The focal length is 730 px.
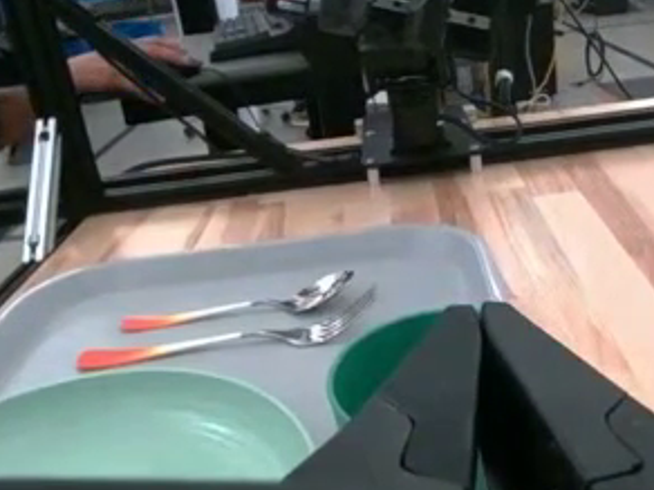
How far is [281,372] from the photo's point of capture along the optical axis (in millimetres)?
463

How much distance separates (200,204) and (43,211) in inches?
6.13

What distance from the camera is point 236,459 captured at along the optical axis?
37.3 centimetres

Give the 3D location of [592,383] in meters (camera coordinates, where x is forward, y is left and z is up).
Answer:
(0.074, -0.028, -0.015)

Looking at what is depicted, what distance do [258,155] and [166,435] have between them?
0.46 m

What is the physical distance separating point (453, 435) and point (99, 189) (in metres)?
0.82

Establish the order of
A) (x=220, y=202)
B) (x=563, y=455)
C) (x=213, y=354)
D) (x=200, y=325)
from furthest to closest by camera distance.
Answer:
(x=220, y=202), (x=200, y=325), (x=213, y=354), (x=563, y=455)

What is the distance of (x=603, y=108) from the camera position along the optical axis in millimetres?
855

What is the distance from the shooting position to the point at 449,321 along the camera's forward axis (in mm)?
95

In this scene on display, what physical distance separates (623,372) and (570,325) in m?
0.06

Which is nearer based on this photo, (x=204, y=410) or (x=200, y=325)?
(x=204, y=410)

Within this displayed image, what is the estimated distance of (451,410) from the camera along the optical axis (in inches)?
2.74

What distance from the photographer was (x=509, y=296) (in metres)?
0.50

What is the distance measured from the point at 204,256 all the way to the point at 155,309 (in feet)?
0.21

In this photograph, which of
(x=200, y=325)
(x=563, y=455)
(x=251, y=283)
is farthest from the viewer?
(x=251, y=283)

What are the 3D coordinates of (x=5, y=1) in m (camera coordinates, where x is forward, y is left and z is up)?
(0.718, 0.310, 0.238)

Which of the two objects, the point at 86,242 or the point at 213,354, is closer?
the point at 213,354

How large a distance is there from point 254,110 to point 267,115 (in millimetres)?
31

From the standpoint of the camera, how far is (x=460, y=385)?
0.07m

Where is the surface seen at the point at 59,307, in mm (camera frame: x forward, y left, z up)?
(599, 211, -49)

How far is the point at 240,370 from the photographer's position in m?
0.47

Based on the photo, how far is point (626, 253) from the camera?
1.737ft

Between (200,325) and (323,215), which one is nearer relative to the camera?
(200,325)
